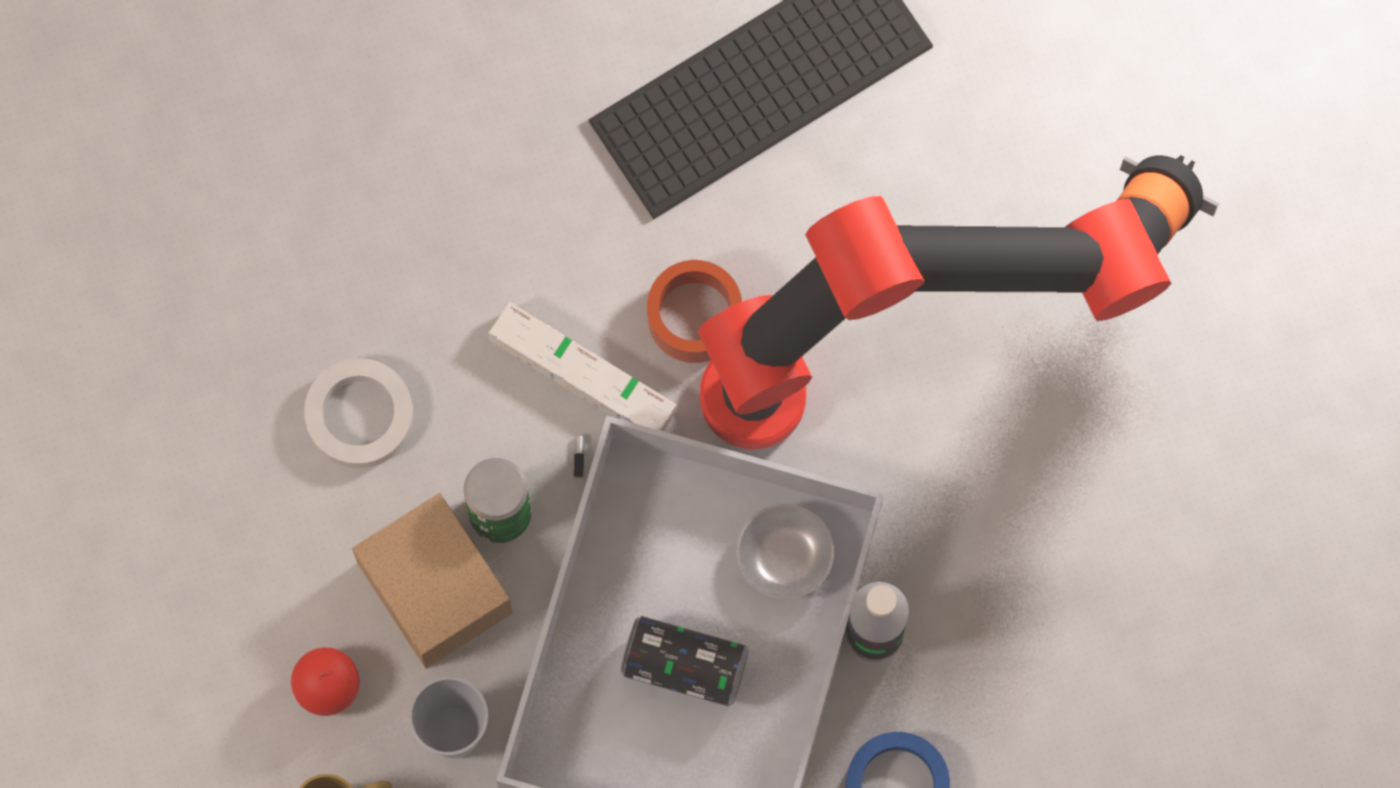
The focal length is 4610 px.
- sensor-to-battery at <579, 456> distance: 4.87 metres
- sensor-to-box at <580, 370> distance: 4.86 metres
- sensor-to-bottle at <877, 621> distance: 4.68 metres
